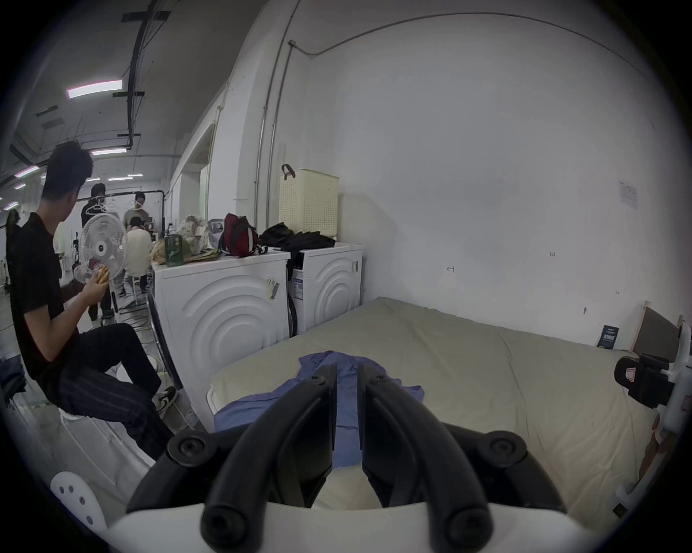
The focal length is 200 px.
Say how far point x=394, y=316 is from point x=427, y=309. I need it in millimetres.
277

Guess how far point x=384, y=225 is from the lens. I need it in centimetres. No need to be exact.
142

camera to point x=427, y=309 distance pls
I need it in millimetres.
1194

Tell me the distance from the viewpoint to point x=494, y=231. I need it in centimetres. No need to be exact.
98

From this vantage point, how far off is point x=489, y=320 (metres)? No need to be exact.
1.06

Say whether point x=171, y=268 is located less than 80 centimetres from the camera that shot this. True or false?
True

